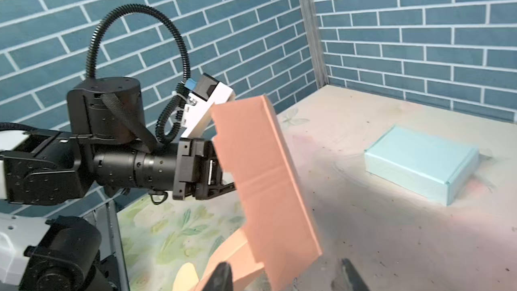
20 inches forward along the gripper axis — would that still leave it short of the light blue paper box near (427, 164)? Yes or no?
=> No.
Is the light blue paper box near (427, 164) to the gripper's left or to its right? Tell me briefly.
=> Should be right.
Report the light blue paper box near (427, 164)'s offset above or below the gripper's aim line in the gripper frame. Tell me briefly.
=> You'd move 7.1 inches down.
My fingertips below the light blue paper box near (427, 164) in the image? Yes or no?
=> Yes.
